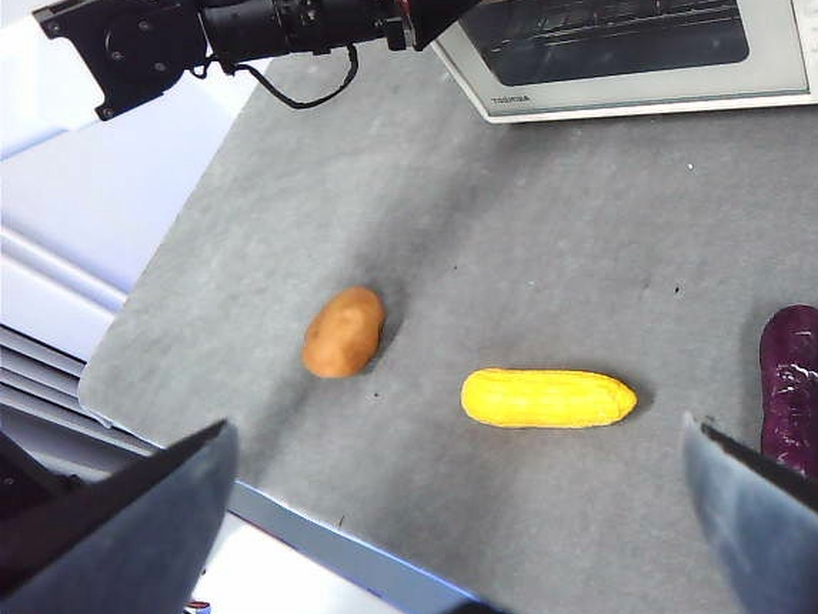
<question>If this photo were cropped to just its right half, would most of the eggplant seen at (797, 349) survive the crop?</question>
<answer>yes</answer>
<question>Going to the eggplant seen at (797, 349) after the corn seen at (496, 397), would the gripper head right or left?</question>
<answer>right</answer>
